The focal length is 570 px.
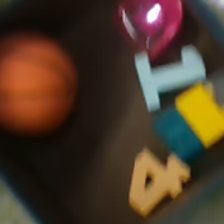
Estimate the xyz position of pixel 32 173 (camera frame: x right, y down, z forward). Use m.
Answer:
(-0.051, 0.040, 0.373)

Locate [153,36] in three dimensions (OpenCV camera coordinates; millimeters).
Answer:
(26, -47, 358)

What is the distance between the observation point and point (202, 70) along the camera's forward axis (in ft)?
1.159

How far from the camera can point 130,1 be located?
1.173 feet

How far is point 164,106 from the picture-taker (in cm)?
36.7

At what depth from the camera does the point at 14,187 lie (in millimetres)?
317

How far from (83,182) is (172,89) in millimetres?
83

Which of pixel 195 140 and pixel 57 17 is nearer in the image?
pixel 195 140

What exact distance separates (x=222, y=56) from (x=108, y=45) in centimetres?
7.3

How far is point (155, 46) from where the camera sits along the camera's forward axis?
0.359 metres

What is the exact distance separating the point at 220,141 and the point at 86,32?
0.111m

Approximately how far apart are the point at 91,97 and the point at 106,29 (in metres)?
0.044

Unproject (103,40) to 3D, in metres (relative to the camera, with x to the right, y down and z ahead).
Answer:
(-0.005, -0.046, 0.374)

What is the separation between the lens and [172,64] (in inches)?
14.37

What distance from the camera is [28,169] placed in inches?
14.76

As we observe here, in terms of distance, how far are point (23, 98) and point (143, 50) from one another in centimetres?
8.6

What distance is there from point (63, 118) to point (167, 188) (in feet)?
0.255

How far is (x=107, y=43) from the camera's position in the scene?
1.225 ft

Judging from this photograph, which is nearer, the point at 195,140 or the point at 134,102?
the point at 195,140

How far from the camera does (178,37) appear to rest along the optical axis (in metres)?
0.365
